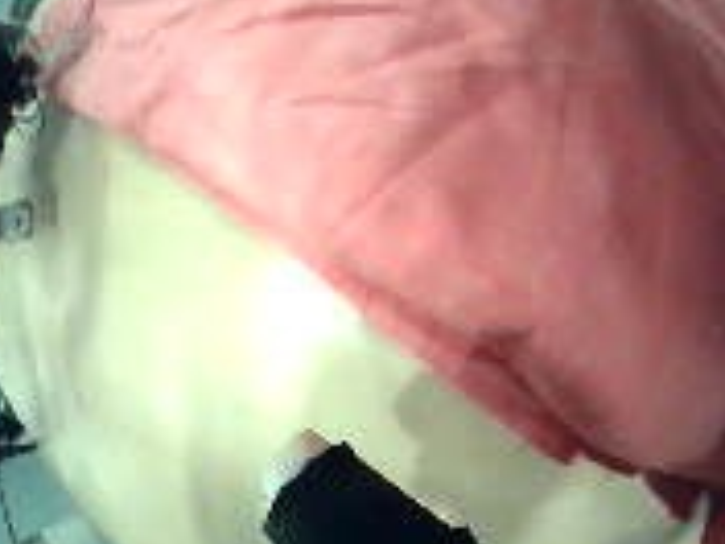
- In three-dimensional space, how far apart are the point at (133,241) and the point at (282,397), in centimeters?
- Around 12.0 cm, point to point.
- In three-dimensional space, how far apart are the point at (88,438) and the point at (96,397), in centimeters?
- Around 7.2 cm, point to point.
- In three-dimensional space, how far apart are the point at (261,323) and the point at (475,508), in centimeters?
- Around 11.3 cm, point to point.
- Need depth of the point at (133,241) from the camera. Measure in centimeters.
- It's roughly 14.5 cm from the lens.
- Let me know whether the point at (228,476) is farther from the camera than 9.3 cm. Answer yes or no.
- yes
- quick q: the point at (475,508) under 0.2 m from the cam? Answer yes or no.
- yes
